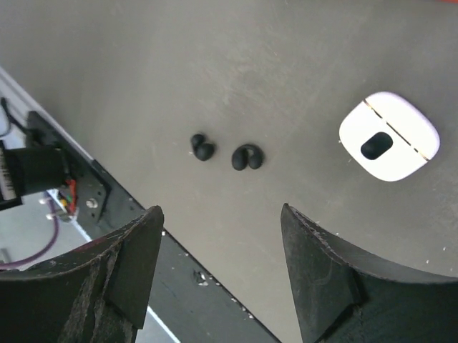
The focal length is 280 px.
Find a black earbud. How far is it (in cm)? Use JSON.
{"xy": [250, 155], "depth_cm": 24.2}
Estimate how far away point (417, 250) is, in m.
0.193
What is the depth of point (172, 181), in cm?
30.3
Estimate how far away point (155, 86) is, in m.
0.287
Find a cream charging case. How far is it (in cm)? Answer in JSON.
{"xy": [385, 133], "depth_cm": 16.8}
